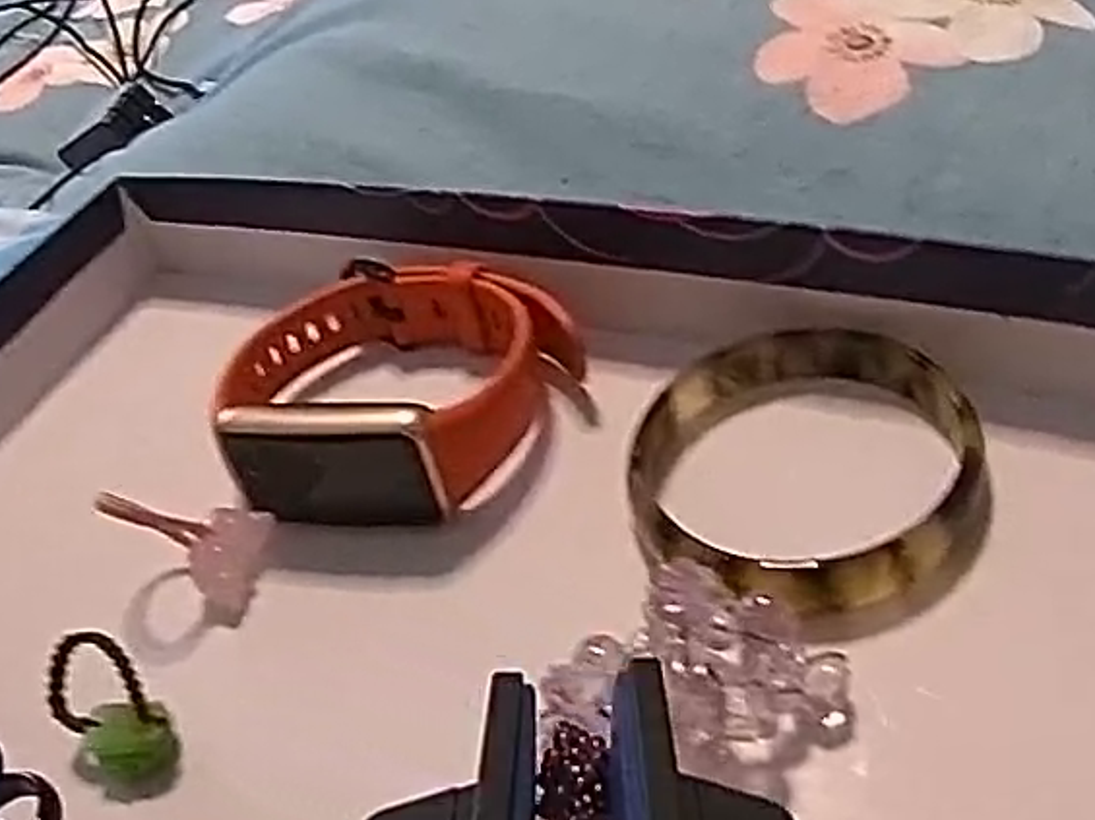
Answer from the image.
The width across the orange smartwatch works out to 2.6 inches.
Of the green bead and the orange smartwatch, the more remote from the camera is the orange smartwatch.
